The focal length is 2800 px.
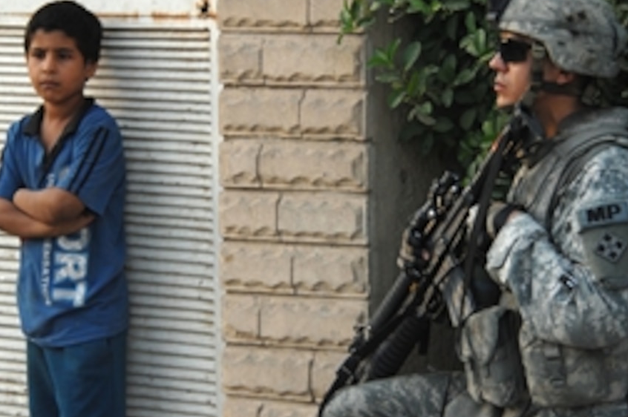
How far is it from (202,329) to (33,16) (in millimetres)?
1219

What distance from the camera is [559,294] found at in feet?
22.8

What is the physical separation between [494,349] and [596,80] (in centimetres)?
79

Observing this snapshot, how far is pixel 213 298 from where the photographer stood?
957cm

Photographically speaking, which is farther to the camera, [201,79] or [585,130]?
[201,79]

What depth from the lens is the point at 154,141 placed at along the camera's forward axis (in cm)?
964

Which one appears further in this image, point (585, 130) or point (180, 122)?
point (180, 122)

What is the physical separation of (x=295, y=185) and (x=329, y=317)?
0.43m

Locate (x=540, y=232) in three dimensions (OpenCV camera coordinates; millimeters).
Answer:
(573, 61, 7094)

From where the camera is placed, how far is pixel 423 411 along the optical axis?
7763mm

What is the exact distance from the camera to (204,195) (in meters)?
9.54

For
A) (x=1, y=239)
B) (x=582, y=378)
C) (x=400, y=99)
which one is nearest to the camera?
(x=582, y=378)

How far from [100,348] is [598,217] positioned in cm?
288

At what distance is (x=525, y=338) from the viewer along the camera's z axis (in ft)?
23.5

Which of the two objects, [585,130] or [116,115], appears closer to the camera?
[585,130]

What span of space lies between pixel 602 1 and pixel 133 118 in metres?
2.71

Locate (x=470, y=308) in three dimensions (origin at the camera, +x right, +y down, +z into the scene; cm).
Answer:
(41, 26, 736)

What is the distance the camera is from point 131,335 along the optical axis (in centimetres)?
979

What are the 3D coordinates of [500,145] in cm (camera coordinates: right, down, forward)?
(49, -17, 734)

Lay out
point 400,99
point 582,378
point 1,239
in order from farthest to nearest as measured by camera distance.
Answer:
point 1,239 → point 400,99 → point 582,378

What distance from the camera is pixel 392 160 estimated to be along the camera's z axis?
29.3ft

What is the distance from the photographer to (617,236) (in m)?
6.97

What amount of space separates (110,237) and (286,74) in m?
1.03
